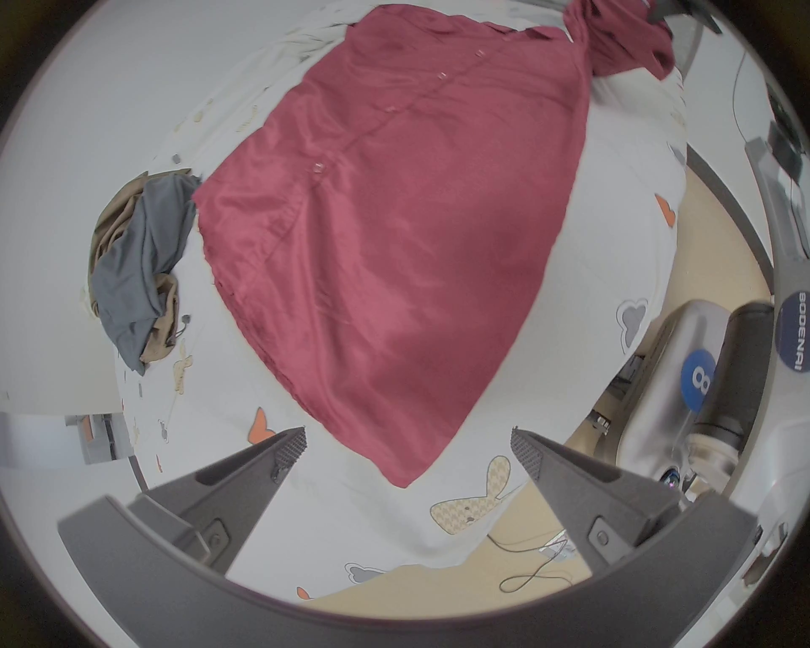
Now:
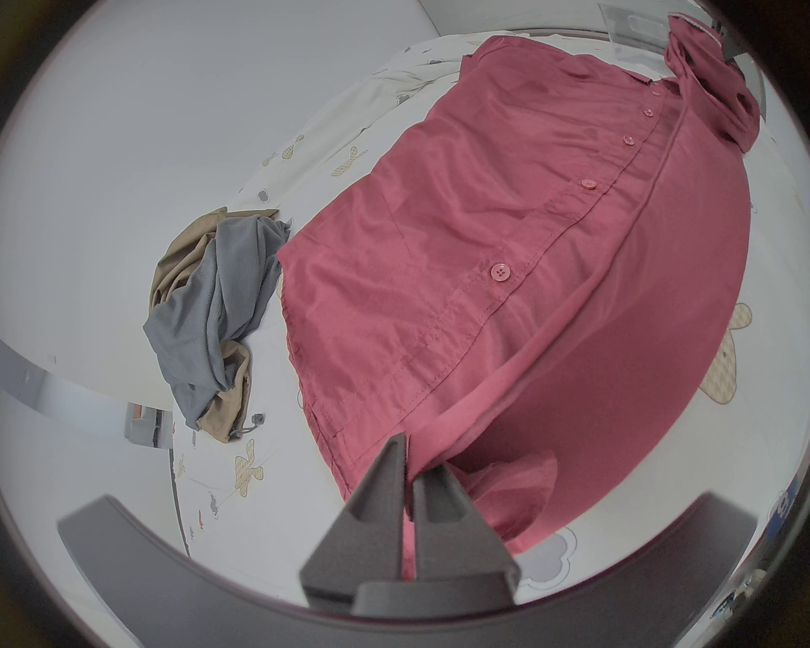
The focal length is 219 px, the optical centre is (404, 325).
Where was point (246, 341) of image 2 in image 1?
[172, 271]
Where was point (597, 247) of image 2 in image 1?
[378, 143]
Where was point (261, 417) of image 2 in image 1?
[188, 317]
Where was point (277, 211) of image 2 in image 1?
[190, 169]
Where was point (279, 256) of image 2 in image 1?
[194, 199]
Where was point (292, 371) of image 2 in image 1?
[207, 266]
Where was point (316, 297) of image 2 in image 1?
[221, 217]
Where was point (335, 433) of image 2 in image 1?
[233, 291]
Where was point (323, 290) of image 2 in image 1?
[226, 211]
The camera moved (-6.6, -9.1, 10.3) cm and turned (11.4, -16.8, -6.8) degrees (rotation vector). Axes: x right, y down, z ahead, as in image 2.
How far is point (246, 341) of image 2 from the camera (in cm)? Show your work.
Match in image 1: (172, 271)
Lens distortion: too large to triangulate
Estimated depth ≈ 27.0 cm
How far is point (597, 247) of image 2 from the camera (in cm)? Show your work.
Match in image 1: (378, 143)
Lens distortion: too large to triangulate
Estimated depth ≈ 10.0 cm
